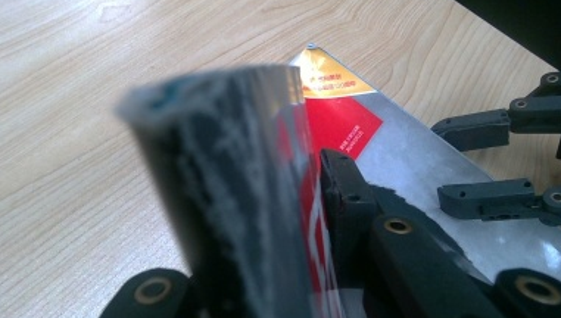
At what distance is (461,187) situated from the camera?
158 millimetres

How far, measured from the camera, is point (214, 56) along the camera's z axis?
19.5 cm

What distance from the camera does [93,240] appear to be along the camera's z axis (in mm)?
135

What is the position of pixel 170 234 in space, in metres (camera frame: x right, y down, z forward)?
(-0.050, 0.034, 0.143)

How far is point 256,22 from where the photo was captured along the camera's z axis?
0.709ft

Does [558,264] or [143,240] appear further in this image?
[558,264]

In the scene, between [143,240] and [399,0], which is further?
[399,0]

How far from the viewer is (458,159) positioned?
0.603 feet

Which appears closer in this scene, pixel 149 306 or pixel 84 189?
pixel 149 306

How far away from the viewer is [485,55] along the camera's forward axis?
263mm

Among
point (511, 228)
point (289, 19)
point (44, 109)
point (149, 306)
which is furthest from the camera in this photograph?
point (289, 19)

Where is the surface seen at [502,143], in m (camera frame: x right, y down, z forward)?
(0.128, -0.009, 0.184)

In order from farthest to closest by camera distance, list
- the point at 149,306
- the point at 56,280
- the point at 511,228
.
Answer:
the point at 511,228, the point at 56,280, the point at 149,306

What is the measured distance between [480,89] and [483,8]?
11.7 cm

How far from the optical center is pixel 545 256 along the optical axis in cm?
17.5

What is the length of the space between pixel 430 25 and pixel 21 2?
28.5 centimetres

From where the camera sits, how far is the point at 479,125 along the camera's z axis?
0.179 meters

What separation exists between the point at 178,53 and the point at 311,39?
0.298ft

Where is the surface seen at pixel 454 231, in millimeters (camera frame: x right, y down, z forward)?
(93, 39, 172)

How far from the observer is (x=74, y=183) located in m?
0.143

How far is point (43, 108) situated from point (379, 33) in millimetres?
222

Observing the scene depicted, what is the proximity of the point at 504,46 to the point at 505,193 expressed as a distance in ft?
0.635

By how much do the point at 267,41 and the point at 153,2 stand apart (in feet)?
0.252
